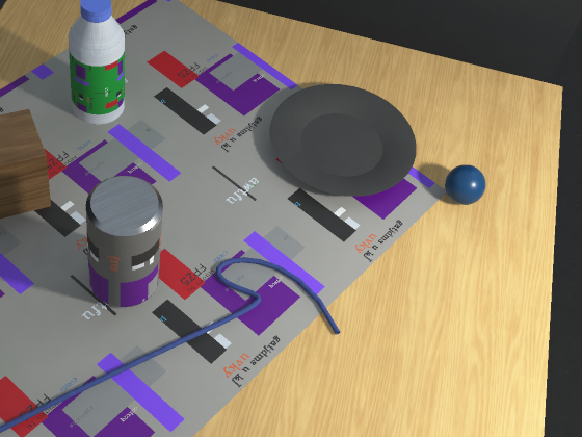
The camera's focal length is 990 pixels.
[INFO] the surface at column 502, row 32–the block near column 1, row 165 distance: 68.9 cm
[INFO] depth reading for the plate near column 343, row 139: 108.7 cm
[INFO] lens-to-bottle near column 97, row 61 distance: 98.4 cm
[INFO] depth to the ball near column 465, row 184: 102.8 cm
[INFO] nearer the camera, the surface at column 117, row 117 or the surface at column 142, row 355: the surface at column 142, row 355
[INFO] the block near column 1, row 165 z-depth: 90.7 cm
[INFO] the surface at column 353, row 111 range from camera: 111.2 cm
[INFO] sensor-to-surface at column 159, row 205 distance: 85.2 cm
